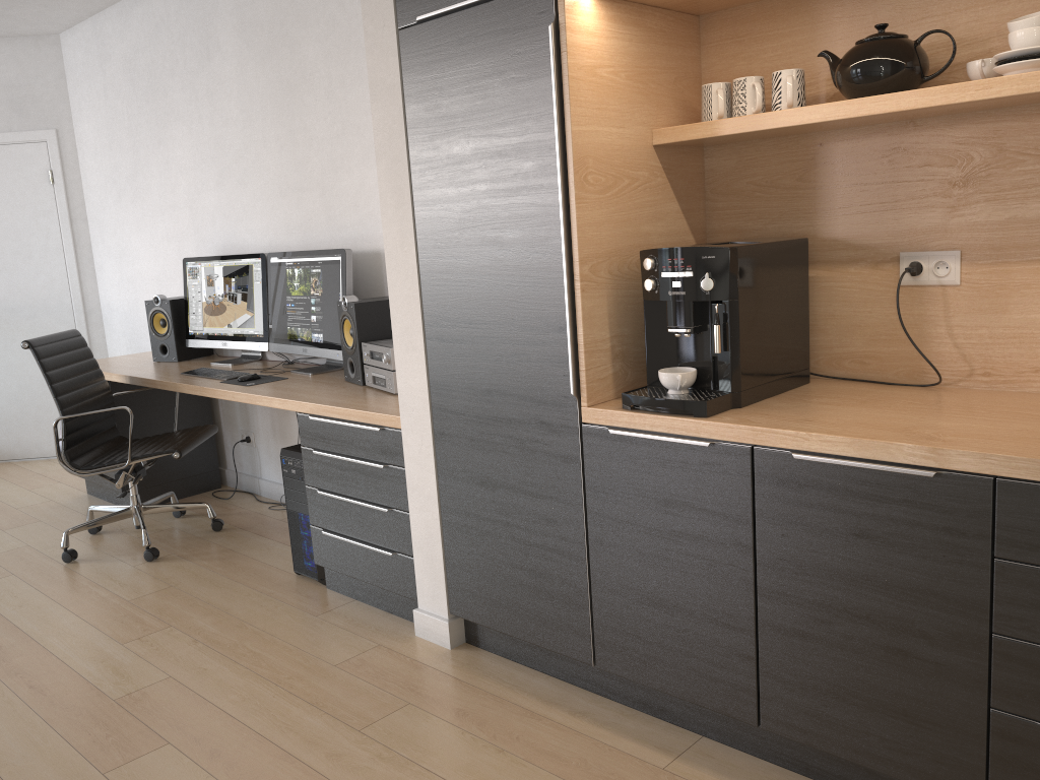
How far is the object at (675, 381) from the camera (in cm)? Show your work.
Edge pixels: (658, 377), (696, 377)
Physical size ≈ 9.5 cm
Size in pixels = 696 - 658 = 38 px
Focal length ≈ 900 px
Distance from the camera = focal length × physical size / size in pixels = 900 × 9.5 / 38 = 225.0 cm
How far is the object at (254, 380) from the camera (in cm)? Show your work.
Edge pixels: (226, 379), (287, 379)
Physical size ≈ 26.1 cm
Size in pixels = 287 - 226 = 61 px
Distance from the camera = focal length × physical size / size in pixels = 900 × 26.1 / 61 = 385.1 cm
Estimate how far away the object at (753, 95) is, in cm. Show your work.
Edge pixels: (702, 102), (804, 86)
Physical size ≈ 27.2 cm
Size in pixels = √((804 - 702)² + (102 - 86)²) = 103 px
Distance from the camera = focal length × physical size / size in pixels = 900 × 27.2 / 103 = 237.7 cm
